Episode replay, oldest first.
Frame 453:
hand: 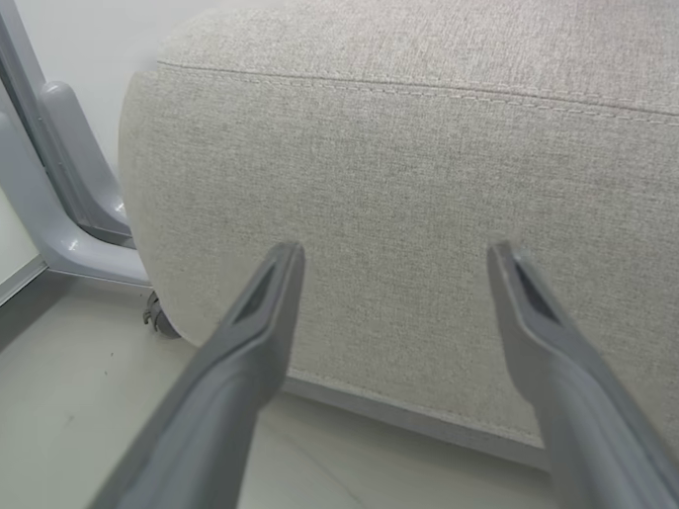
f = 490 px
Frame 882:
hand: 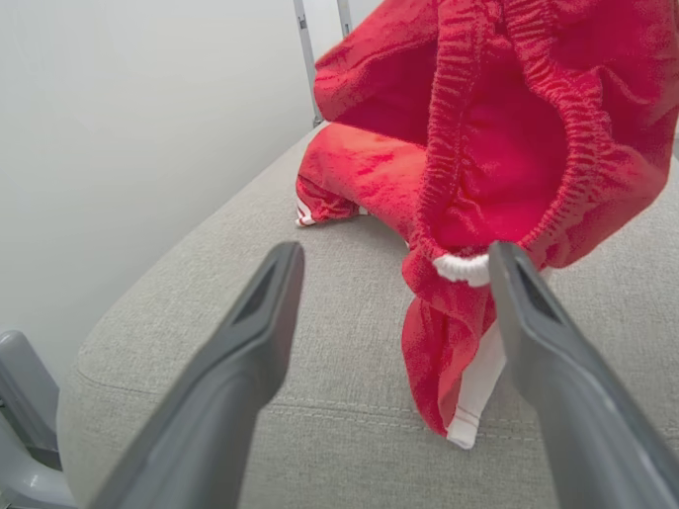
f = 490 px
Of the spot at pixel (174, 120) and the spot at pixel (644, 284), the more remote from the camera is the spot at pixel (174, 120).
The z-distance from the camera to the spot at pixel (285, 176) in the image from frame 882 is 0.579 m.
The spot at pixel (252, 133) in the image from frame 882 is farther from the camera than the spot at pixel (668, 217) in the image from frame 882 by 0.789 m.
